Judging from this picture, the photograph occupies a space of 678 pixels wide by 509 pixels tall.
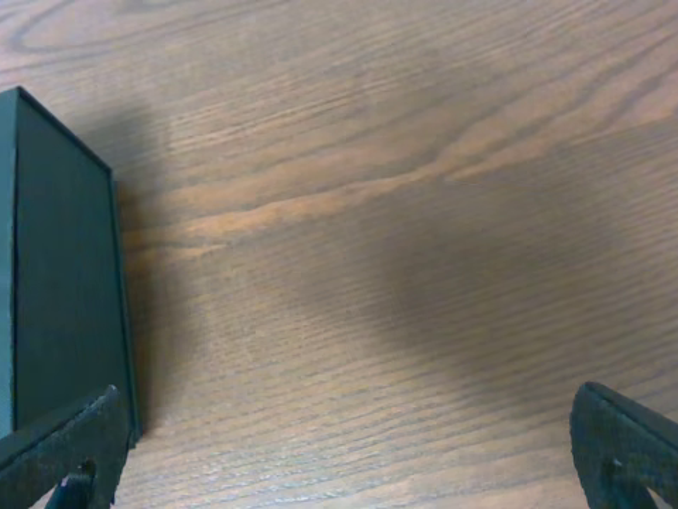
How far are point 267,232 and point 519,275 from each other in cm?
14.5

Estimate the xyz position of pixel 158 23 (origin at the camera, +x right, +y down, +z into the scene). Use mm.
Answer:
(-145, -186, 367)

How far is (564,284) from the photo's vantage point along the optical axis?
0.238m

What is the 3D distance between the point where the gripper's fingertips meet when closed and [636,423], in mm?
53

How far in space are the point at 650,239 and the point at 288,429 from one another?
8.41 inches

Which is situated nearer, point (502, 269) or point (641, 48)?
point (502, 269)

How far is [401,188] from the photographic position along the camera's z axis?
27.5 cm

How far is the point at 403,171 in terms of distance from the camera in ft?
0.916

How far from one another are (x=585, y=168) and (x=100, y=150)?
31.8 centimetres

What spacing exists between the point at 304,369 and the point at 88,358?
107 mm

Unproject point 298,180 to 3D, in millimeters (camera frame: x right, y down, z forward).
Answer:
(-25, -47, 288)

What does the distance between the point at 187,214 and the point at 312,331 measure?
0.115 meters

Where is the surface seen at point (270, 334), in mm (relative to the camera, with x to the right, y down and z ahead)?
(-38, 44, 253)

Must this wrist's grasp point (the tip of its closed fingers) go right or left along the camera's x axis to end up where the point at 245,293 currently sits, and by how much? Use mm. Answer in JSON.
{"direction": "left", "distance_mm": 54}

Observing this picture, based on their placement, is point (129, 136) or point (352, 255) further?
point (129, 136)

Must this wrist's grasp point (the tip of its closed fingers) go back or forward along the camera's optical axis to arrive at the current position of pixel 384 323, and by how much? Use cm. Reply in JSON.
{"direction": "forward", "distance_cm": 15.1}

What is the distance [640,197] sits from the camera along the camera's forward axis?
250mm

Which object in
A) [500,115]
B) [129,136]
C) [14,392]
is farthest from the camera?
[129,136]

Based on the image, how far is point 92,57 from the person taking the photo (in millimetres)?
364

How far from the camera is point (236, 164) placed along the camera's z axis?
0.987 feet

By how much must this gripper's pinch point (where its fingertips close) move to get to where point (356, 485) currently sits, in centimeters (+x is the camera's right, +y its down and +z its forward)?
(0.8, 7.6, 12.3)

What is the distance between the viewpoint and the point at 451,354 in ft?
0.768

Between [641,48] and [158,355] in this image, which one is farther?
[641,48]

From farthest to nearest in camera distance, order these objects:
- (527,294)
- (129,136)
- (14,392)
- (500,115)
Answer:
(129,136) > (500,115) > (527,294) > (14,392)

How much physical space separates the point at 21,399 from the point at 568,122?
310mm

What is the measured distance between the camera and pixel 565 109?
0.278m

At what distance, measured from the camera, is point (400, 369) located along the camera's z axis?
9.25 inches
